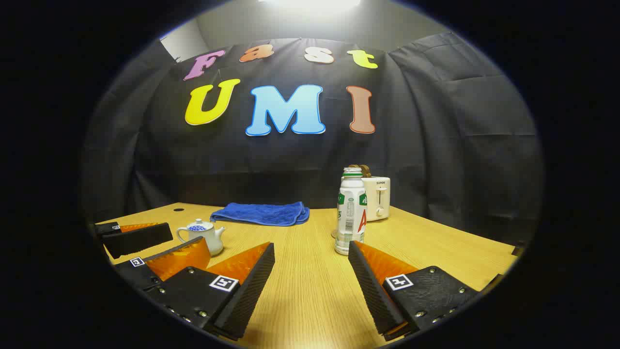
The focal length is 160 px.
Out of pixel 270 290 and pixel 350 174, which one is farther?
pixel 350 174

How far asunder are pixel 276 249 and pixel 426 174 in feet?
2.58

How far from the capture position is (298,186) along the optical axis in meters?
0.68

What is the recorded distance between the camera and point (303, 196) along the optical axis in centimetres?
68.6

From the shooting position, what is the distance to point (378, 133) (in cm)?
71.3

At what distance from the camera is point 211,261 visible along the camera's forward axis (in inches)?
8.71

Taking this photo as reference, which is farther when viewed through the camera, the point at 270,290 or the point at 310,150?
the point at 310,150

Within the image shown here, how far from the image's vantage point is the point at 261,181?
2.156 ft

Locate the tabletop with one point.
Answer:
(310, 295)

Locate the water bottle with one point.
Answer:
(351, 210)

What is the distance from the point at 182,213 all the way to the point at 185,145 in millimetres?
398

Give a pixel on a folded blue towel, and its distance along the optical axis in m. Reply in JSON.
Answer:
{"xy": [261, 213], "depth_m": 0.491}

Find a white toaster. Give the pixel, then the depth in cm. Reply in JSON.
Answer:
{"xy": [376, 198], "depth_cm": 47.1}

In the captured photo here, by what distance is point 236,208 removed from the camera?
1.740ft

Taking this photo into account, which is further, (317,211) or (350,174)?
(317,211)

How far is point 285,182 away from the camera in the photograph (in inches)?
26.31

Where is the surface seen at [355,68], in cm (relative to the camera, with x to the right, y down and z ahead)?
(26.5, -74.9, 67.5)

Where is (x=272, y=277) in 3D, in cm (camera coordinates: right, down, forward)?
(-6.7, 19.4, 20.6)

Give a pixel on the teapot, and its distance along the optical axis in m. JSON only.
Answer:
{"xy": [214, 240], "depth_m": 0.251}

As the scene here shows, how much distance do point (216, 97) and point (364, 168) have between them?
0.82m

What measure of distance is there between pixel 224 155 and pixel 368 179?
0.62 metres

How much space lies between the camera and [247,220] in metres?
0.46
